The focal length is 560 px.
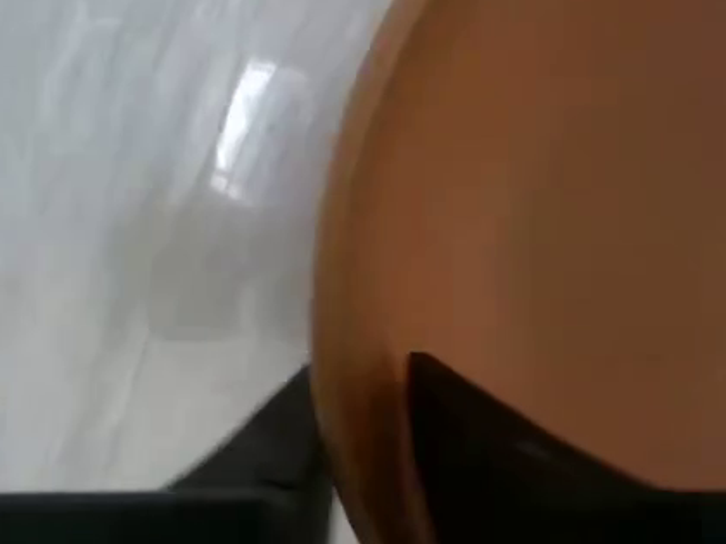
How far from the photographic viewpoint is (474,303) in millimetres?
114

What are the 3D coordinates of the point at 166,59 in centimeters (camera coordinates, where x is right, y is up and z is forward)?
(-4.9, 5.3, 13.7)

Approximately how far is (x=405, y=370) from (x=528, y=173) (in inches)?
1.82

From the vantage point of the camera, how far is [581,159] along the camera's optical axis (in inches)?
4.58

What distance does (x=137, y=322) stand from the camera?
0.488 ft

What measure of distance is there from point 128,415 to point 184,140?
0.079 metres

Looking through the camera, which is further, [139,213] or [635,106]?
[139,213]

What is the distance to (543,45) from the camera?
10.7 centimetres

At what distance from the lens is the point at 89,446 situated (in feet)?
0.513

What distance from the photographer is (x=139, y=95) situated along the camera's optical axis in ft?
0.453

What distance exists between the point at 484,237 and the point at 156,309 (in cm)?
8.9

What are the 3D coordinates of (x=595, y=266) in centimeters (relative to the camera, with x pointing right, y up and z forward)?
(4.8, 0.1, 12.0)

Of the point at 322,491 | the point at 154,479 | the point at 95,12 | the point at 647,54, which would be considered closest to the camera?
the point at 322,491

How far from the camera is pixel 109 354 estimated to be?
150 millimetres

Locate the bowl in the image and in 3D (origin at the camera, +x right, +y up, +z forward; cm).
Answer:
(592, 209), at (4.7, 1.3, 11.8)

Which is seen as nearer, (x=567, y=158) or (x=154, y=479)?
(x=567, y=158)

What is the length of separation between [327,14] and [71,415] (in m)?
0.130

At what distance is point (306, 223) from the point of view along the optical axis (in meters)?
0.148
